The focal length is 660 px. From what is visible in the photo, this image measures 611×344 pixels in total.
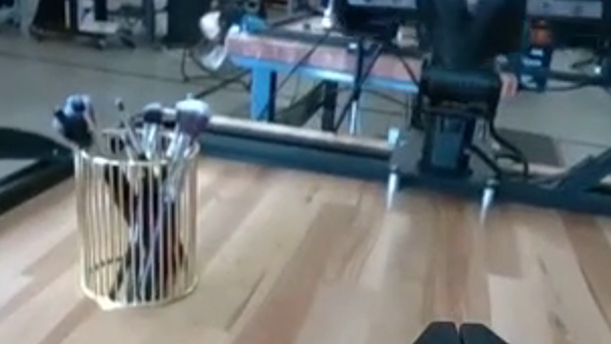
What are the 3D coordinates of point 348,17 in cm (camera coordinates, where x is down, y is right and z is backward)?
(-10.8, 3.2, -47.5)

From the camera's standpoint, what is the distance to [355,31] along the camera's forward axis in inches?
19.04

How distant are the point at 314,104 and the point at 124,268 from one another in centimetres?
212.6

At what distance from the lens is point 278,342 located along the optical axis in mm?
425

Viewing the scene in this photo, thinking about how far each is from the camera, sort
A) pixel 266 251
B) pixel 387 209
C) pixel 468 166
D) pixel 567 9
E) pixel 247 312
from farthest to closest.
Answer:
pixel 468 166, pixel 387 209, pixel 266 251, pixel 247 312, pixel 567 9

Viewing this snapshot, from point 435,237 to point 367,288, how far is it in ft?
0.447

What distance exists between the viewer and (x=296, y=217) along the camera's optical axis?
0.630m

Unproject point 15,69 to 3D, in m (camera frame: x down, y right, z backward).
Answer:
(-0.603, -1.738, -4.383)

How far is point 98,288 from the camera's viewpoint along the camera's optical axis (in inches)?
18.17

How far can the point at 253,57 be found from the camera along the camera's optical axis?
68.74 inches

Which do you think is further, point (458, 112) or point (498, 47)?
point (458, 112)

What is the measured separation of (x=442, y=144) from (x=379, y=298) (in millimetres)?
296

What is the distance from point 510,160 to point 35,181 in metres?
0.500

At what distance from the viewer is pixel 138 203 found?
17.31 inches

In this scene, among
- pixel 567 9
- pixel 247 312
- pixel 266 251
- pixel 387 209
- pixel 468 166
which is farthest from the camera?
pixel 468 166

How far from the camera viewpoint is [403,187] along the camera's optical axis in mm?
742

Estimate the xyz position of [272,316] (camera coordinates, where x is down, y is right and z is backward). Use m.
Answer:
(0.100, -0.022, -0.456)

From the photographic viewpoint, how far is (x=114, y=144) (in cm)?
44.9

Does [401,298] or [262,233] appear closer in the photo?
[401,298]

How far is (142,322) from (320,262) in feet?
0.518

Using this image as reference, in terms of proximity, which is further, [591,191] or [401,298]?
[591,191]

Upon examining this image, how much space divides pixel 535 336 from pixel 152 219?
0.278m

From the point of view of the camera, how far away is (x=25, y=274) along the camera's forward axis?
491 mm
